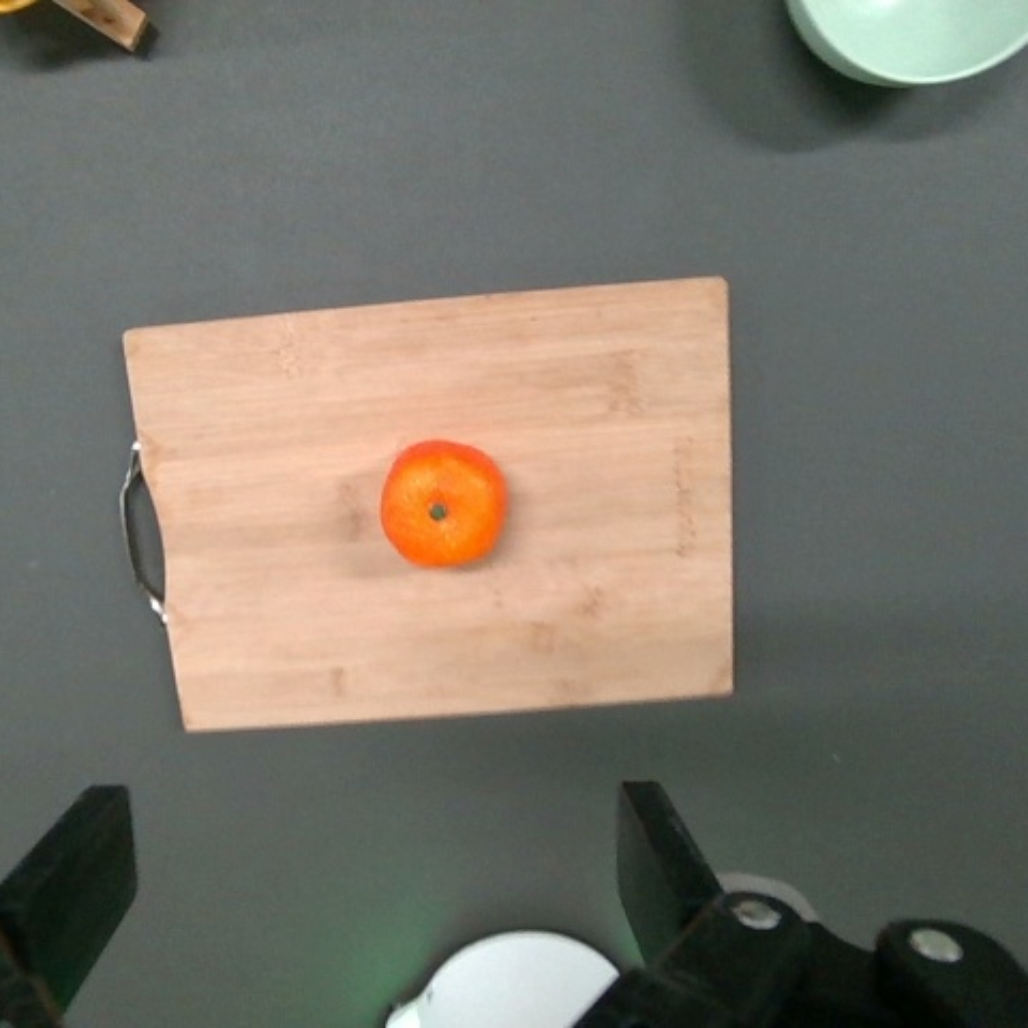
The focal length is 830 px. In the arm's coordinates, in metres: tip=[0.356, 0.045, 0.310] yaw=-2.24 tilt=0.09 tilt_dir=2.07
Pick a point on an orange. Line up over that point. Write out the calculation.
Orange: at (444, 504)
Where the gripper would land: (428, 557)
Gap right in the image ≈ 0.009 m
Gap up in the image ≈ 0.027 m
Image right, in the arm's axes = (cos(yaw), sin(yaw)) = (cos(-2.24), sin(-2.24)) = (-0.620, -0.784)
Image up, in the arm's axes = (-sin(yaw), cos(yaw)) = (0.784, -0.620)
Move = gap right × image right + gap up × image up = 0.009 × (-0.620, -0.784) + 0.027 × (0.784, -0.620) = (0.016, -0.024) m
Goal = tip + move = (0.356, 0.045) + (0.016, -0.024) = (0.372, 0.021) m
Length of the move = √(0.016² + (-0.024)²) = 0.029 m
Lined up to begin with (within 0.02 m)? 0.029 ≥ 0.02, so no
